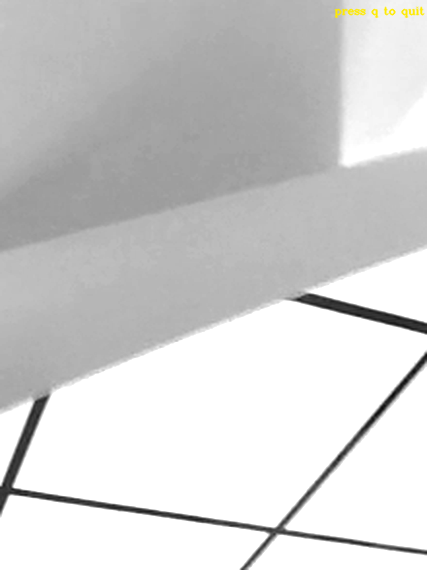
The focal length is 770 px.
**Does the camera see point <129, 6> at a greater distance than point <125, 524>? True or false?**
false

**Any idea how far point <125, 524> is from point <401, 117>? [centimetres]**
around 15.9cm

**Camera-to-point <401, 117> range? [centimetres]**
around 17.6cm

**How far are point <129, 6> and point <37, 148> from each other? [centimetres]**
around 3.3cm

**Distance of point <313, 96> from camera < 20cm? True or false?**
true

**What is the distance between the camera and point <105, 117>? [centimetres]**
around 16.1cm

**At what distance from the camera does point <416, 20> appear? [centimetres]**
around 16.3cm

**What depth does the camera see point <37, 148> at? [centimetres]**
around 16.1cm

